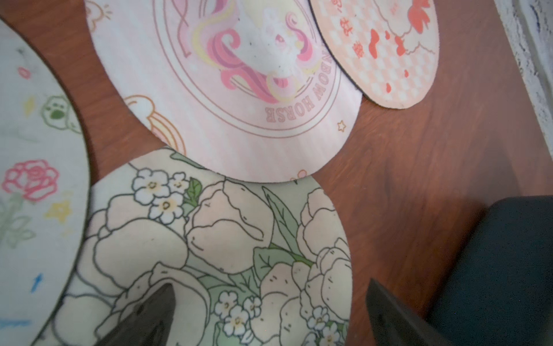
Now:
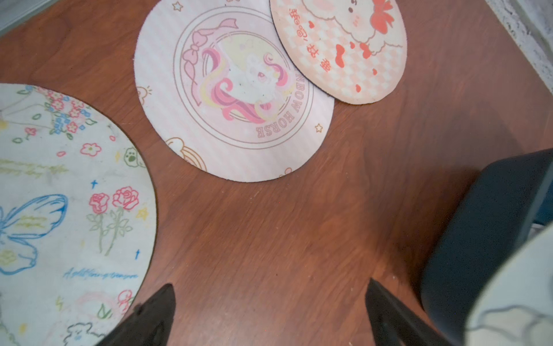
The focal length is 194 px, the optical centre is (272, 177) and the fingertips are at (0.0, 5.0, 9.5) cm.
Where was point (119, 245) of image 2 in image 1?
[4, 263]
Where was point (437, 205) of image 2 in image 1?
[448, 239]
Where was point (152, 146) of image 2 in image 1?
[99, 101]
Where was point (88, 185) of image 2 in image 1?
out of view
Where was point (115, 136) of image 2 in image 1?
[29, 71]
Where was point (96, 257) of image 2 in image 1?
out of view
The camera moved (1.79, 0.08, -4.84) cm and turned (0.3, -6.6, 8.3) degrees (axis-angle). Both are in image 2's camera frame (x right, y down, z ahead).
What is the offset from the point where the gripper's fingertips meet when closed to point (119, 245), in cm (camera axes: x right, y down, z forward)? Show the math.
In image 1: (4, 263)
Lens distortion: small
Without the rotation = (4, 263) rotated by (-0.3, 6.6, -8.3) degrees = (72, 285)
Disparity in x = 72 - 119 = -47 px
Pixels from centre = 72 - 272 = -200 px
Depth = (focal length * move right - pixels from centre * move ahead) / disparity = (194 * 1.79 - (-200) * (-4.84)) / (-47) = (347.26 - 968) / (-47) = -620.74 / (-47) = 13.2 cm
Right of the camera ≈ -10.4 cm
Down from the camera ≈ 4.3 cm
Offset = (right, down, depth) - fingertips = (-10.4, 4.3, 13.2) - (0.0, 5.0, 9.5) = (-10.4, -0.7, 3.7) cm
Between the fingers? no
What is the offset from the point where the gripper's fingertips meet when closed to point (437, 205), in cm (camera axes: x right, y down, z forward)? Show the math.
In image 1: (448, 239)
Lens distortion: small
Without the rotation = (448, 239) rotated by (-0.3, 6.6, -8.3) degrees = (503, 217)
Disparity in x = 503 - 437 = 66 px
Pixels from centre = 503 - 272 = 231 px
Depth = (focal length * move right - pixels from centre * move ahead) / disparity = (194 * 1.79 - 231 * (-4.84)) / 66 = (347.26 - (-1118.04)) / 66 = 1465.3 / 66 = 22.2 cm
Right of the camera ≈ 19.0 cm
Down from the camera ≈ 3.0 cm
Offset = (right, down, depth) - fingertips = (19.0, 3.0, 22.2) - (0.0, 5.0, 9.5) = (19.0, -2.0, 12.7) cm
Between the fingers? no
